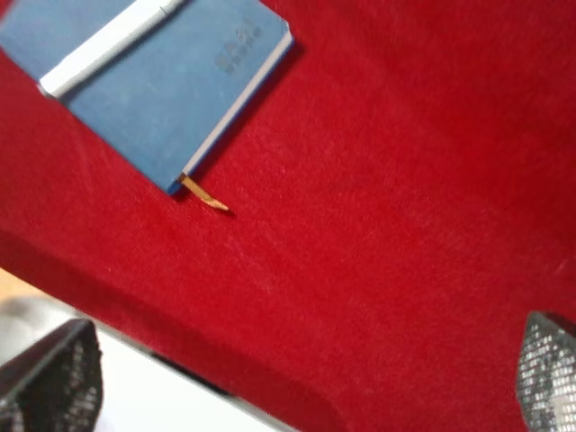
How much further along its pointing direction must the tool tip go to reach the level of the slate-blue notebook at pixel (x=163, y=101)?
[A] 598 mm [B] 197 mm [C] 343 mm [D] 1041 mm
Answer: [C]
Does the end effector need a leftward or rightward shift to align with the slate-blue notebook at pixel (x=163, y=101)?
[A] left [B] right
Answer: [A]
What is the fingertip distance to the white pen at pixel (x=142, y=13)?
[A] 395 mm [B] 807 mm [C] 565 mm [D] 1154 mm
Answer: [A]
